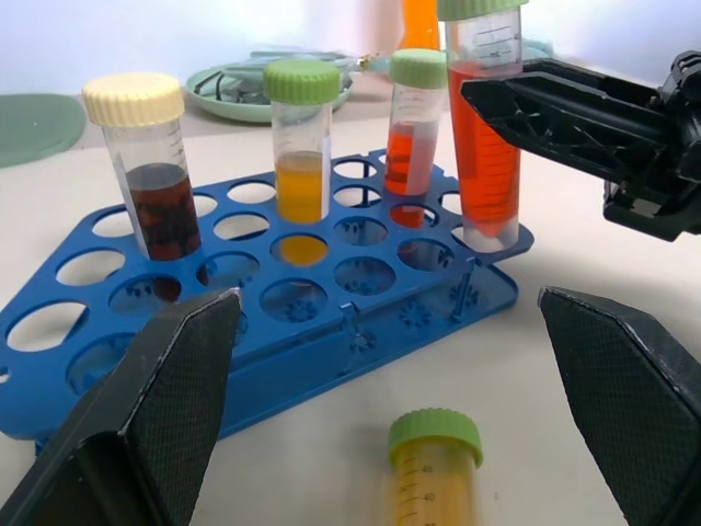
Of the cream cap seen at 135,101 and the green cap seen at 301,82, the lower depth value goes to the cream cap.
